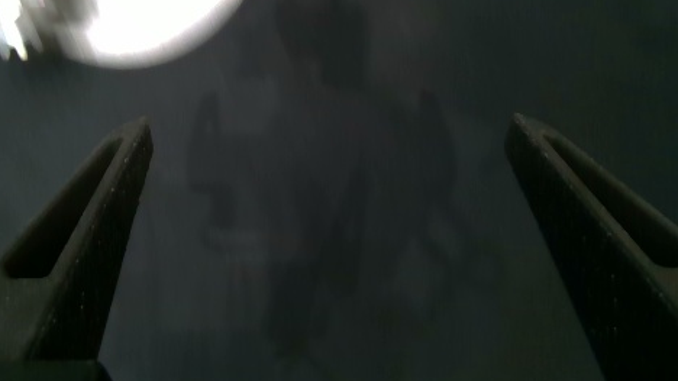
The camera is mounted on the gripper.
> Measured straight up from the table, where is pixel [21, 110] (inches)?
0.0
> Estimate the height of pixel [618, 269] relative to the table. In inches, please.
5.6
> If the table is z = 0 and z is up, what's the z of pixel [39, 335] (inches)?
6.4
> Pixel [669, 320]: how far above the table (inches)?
6.1
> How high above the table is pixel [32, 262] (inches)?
5.8
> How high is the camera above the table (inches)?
8.6
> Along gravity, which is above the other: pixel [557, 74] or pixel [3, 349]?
pixel [3, 349]
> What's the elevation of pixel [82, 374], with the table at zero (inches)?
6.6
